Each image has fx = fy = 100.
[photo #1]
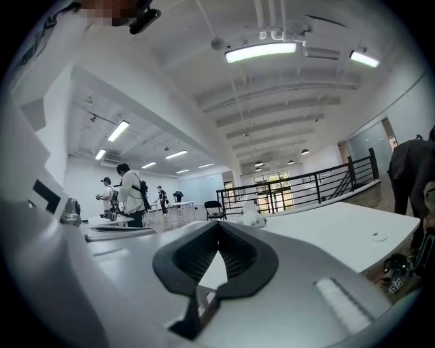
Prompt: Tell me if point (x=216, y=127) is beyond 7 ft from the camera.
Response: Yep

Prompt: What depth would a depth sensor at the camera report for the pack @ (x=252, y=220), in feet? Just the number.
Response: 1.7

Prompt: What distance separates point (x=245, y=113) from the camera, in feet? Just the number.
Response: 11.3

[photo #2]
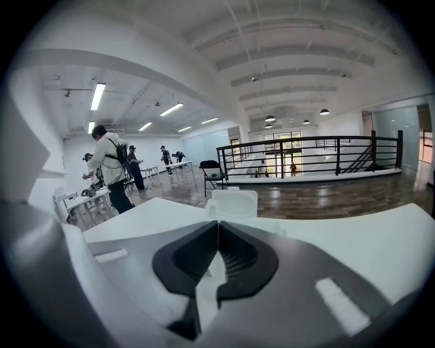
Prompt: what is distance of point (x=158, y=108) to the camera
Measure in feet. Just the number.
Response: 13.3

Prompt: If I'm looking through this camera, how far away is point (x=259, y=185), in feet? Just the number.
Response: 8.0

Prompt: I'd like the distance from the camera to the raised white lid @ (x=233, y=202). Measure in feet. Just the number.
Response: 0.6

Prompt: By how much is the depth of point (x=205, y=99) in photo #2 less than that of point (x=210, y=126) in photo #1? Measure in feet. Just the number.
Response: 4.0

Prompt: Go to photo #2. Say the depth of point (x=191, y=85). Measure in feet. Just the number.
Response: 5.0

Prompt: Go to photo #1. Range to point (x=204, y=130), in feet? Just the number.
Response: 9.0

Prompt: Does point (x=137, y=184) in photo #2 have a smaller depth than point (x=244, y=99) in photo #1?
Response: Nope

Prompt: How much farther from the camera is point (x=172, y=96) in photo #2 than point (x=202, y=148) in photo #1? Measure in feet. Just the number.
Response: 2.4

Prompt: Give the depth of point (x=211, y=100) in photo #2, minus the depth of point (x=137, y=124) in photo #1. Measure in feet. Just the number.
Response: -1.6

